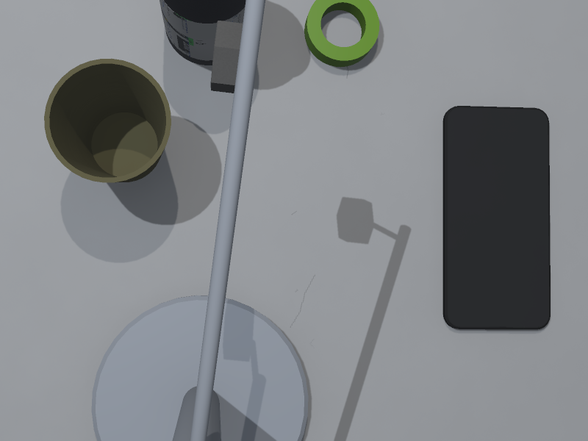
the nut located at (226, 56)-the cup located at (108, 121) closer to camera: nut
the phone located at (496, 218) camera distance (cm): 64.7
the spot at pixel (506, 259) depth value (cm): 64.6
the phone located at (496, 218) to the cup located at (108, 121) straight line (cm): 28.3
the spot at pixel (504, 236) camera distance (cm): 64.7
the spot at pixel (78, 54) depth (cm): 63.7
